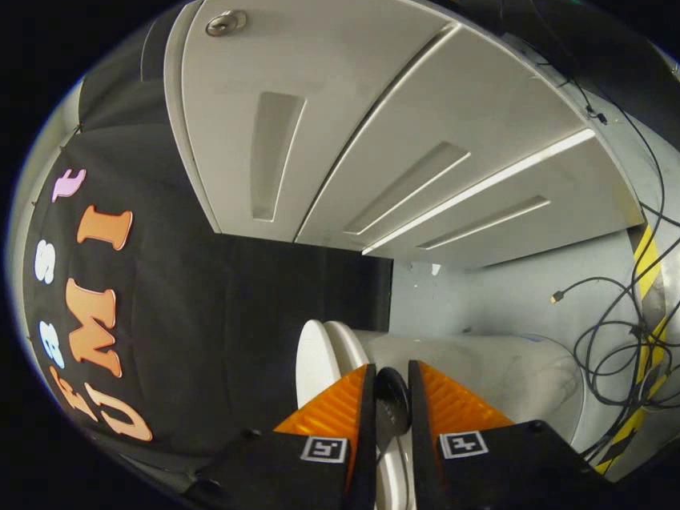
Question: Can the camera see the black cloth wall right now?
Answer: yep

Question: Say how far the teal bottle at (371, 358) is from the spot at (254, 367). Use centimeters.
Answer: teal bottle not visible

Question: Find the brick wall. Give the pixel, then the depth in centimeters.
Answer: can't see any brick wall

